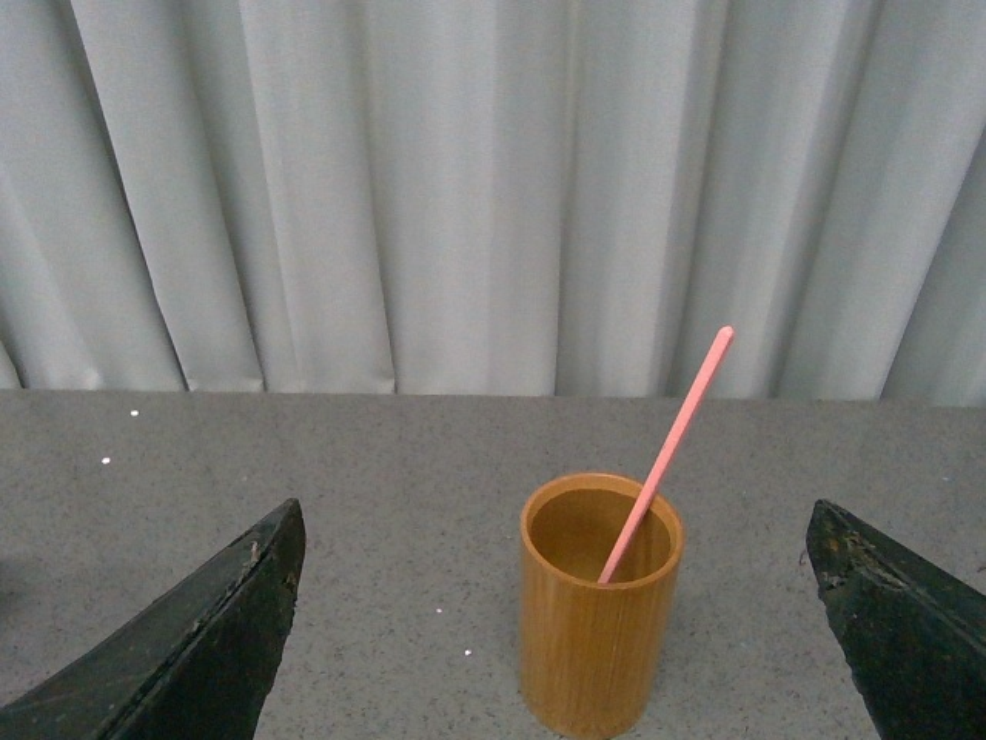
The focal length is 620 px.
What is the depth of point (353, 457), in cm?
56.8
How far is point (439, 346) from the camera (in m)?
0.65
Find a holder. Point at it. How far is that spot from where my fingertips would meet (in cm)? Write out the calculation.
Where the fingertips would meet: at (541, 515), depth ≈ 10.0 cm
Holder: at (598, 634), depth ≈ 29.5 cm
Forward = object depth - fingertip depth = 29.5 - 10.0 = 19.5 cm
Right of the fingertips ≈ 4.3 cm
Down from the fingertips ≈ 10.2 cm
Total distance = √(forward² + right² + down²) = √(19.5² + 4.3² + 10.2²) = 22.4 cm
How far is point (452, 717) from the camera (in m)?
0.36
